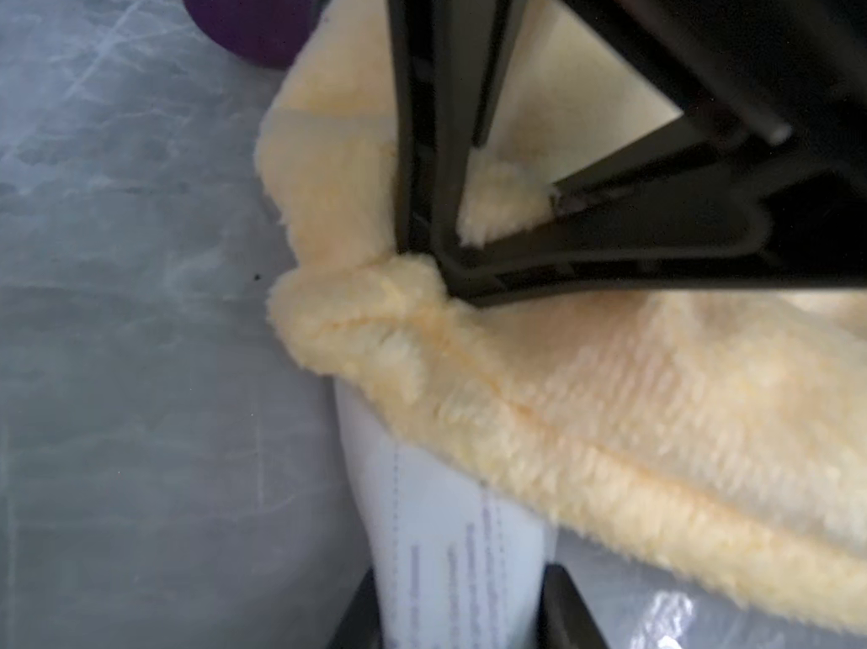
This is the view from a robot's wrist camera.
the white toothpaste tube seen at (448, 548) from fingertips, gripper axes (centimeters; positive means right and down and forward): [-0.4, -1.8, -0.6]
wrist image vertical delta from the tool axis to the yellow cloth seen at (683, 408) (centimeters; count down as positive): -3.4
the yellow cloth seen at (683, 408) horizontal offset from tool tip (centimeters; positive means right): +3.1
